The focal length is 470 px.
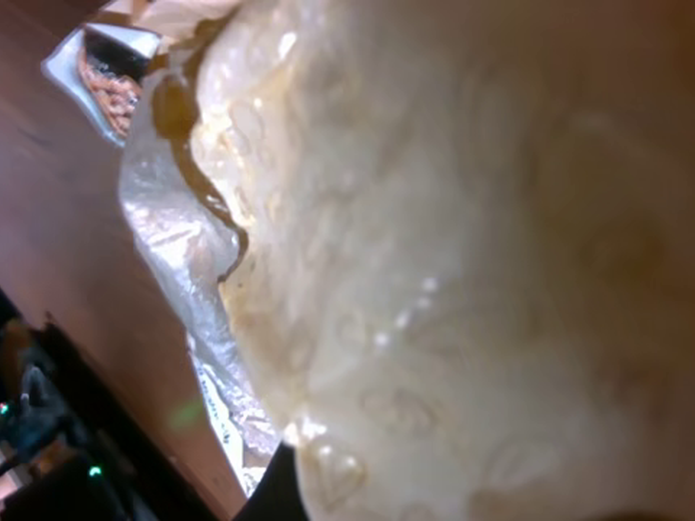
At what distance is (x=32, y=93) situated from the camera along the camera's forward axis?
266 millimetres

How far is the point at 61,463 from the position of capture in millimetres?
330

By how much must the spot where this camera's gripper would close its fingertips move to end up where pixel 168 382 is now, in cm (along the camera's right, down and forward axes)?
(-11.1, 4.0, 19.2)

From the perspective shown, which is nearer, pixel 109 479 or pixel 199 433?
pixel 199 433

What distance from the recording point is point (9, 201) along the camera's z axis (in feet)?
1.224

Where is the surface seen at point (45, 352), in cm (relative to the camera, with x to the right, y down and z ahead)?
(-26.1, 8.0, 41.1)

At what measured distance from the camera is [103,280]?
29.7 cm

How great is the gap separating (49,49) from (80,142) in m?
0.045

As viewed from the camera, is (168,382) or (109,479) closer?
(168,382)

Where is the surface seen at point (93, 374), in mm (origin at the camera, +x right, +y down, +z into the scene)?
(-207, 93, 388)

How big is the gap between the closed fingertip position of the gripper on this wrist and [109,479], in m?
0.317

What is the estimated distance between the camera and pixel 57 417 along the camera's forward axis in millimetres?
373

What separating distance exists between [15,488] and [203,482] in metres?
0.124

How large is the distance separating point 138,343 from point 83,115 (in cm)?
13.9

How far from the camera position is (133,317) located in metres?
0.287

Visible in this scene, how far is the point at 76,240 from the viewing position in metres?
0.305

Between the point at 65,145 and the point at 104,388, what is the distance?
0.679 ft

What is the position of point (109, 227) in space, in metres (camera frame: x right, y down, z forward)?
(-0.131, -0.018, 0.262)

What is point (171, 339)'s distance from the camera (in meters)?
0.260

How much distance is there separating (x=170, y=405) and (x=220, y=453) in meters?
0.051

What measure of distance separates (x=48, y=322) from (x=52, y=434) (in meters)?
0.111

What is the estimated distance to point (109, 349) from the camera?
339 millimetres
